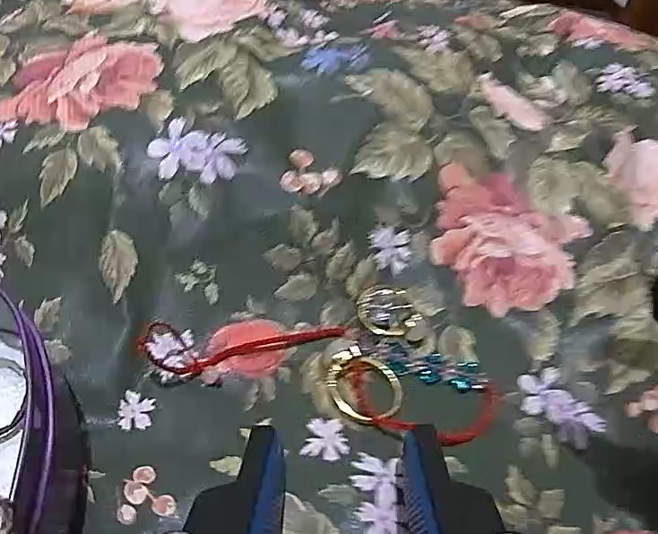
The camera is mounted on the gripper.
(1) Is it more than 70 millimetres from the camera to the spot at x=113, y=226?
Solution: yes
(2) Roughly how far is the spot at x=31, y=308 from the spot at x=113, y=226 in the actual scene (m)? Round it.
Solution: 0.03 metres
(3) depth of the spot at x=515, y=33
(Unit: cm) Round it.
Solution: 28 centimetres
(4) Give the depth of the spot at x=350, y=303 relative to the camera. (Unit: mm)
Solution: 164 millimetres
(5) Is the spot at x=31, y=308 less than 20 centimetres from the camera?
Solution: yes
